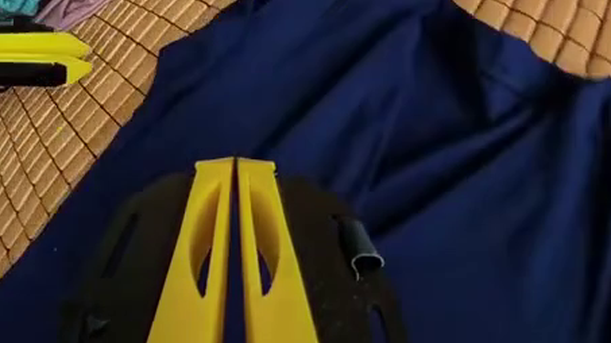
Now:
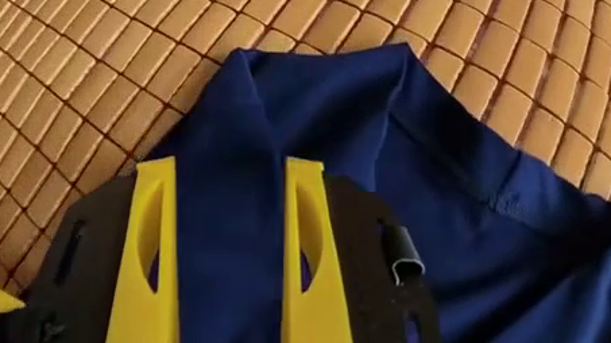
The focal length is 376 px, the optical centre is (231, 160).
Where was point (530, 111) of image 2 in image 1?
[506, 15]
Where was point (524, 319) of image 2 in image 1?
[506, 144]
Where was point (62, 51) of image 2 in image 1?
[183, 2]
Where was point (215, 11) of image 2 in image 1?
out of view
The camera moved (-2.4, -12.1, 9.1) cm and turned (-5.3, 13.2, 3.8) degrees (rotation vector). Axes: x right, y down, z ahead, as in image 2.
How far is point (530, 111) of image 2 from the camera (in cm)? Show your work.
In image 1: (506, 15)
Lens distortion: too large to triangulate
Depth by eye ≈ 17.7 cm
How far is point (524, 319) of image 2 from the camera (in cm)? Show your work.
In image 1: (506, 144)
Lens distortion: too large to triangulate
Depth by eye ≈ 14.7 cm
